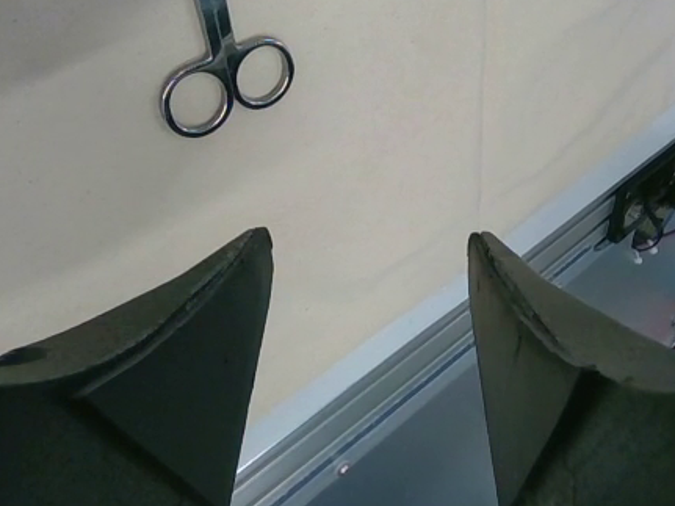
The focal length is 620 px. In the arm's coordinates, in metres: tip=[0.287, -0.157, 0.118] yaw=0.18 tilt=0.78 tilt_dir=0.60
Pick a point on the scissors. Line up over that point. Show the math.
Scissors: at (227, 54)
Where the gripper would land: (184, 96)
Error right in the image ≈ 0.017 m
Error up in the image ≈ 0.012 m
Image right, in the arm's axes = (cos(yaw), sin(yaw)) = (cos(0.18), sin(0.18)) = (0.984, 0.179)
Image up, in the arm's axes = (-sin(yaw), cos(yaw)) = (-0.179, 0.984)
Move = error right × image right + error up × image up = 0.017 × (0.984, 0.179) + 0.012 × (-0.179, 0.984) = (0.015, 0.015) m
Goal = tip + move = (0.287, -0.157) + (0.015, 0.015) = (0.302, -0.142) m
Length of the move = √(0.015² + 0.015²) = 0.021 m
Lined up before moving (within 0.02 m)? 0.021 ≥ 0.02, so no
